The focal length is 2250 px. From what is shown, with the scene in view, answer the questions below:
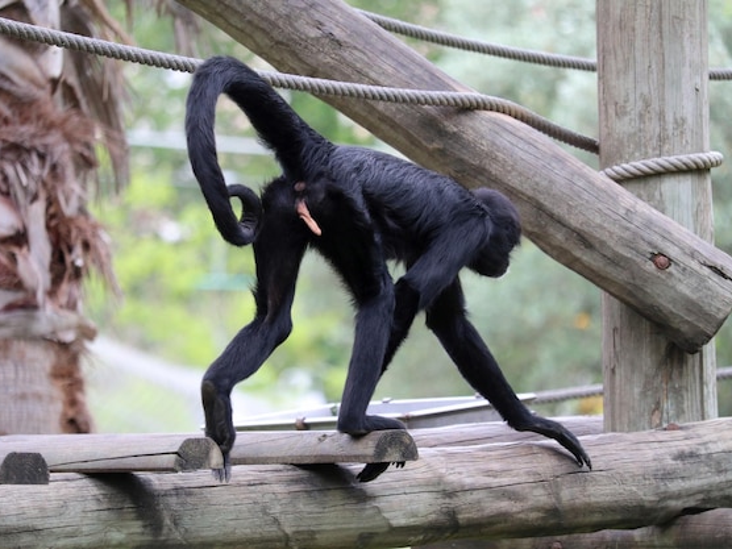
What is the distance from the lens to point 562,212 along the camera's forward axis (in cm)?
841

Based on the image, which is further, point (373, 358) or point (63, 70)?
point (63, 70)

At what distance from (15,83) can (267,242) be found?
2.98 m

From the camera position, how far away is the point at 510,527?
7210mm

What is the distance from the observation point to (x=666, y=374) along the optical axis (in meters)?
8.81

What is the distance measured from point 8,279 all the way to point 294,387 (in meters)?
31.5

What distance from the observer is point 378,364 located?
6.85 metres

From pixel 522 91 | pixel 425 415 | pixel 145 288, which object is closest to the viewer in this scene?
pixel 425 415

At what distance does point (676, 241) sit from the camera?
8.48 metres

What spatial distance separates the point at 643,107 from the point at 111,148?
400 centimetres

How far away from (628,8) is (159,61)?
2637mm

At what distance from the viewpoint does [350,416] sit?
6504 millimetres

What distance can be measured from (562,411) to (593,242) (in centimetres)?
1576

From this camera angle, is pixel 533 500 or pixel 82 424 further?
pixel 82 424

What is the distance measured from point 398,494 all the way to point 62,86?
16.8 ft

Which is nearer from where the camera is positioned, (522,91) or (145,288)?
(522,91)

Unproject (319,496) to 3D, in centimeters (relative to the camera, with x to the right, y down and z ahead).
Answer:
(-13, 63, 636)

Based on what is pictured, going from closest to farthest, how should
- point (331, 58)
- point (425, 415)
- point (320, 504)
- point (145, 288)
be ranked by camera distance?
point (320, 504)
point (331, 58)
point (425, 415)
point (145, 288)

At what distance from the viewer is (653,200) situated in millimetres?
8936

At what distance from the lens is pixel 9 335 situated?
384 inches

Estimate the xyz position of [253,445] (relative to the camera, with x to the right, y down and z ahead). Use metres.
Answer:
(-0.32, 0.49, 6.46)

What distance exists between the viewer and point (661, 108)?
28.9ft

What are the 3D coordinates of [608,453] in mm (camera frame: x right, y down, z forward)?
(841, 620, 7794)
